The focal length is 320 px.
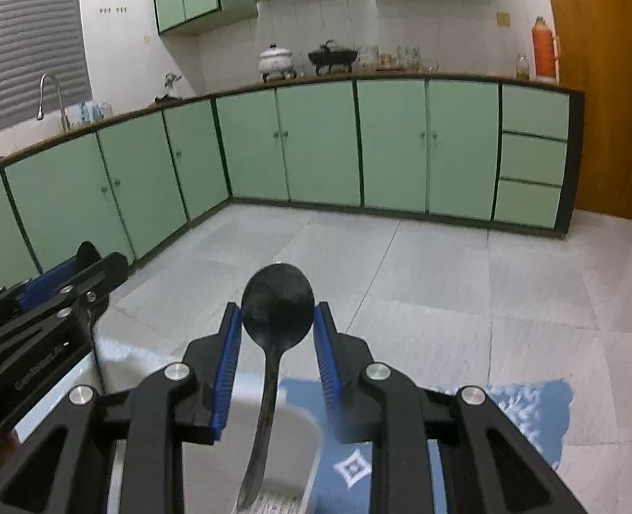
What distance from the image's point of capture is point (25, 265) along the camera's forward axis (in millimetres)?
925

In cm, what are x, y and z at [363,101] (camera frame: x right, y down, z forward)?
(25.4, -76.7, 144.8)

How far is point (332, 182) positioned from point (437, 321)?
3.377ft

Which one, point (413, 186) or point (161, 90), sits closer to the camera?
point (413, 186)

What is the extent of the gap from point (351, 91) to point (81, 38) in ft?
5.678

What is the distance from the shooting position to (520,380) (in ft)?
2.504

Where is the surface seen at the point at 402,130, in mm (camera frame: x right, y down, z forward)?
(441, -611, 1449)

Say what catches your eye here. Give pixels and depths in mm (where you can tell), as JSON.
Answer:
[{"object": "blue placemat", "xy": [521, 410], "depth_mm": 225}, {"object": "holder", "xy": [312, 456]}]

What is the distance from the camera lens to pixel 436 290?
1.176 m

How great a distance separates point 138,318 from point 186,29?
2.088 m

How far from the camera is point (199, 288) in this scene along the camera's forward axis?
131.8cm

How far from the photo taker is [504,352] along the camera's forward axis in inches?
34.14

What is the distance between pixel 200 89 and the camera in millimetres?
2274

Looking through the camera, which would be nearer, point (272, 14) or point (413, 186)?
point (413, 186)

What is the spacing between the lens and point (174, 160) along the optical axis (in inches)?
63.38

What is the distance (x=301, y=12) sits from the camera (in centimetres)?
172.6

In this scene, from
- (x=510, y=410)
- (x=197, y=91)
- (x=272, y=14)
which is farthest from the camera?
(x=197, y=91)

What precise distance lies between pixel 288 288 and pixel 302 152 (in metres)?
1.730
